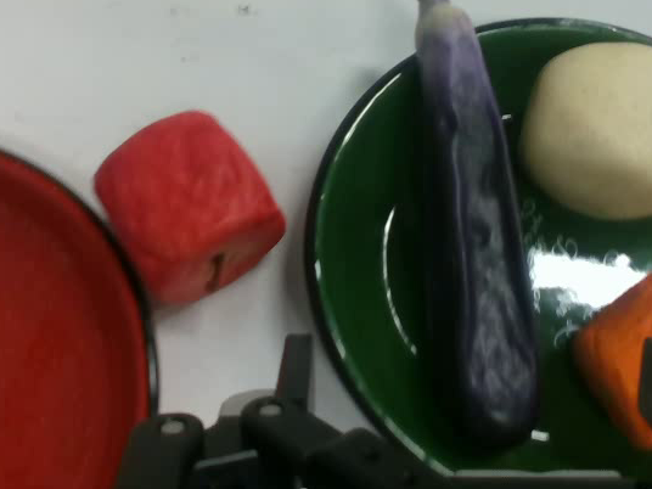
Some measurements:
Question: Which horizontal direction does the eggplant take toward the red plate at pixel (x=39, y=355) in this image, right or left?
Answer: left

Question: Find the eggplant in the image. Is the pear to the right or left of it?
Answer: right

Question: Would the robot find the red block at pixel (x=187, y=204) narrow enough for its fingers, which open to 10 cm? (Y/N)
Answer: Y

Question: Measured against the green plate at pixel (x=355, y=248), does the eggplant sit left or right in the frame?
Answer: right

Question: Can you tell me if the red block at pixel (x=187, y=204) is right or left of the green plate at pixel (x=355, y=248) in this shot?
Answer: left

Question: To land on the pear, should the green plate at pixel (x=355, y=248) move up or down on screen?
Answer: up

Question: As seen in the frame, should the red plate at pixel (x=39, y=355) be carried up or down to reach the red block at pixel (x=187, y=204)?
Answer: up

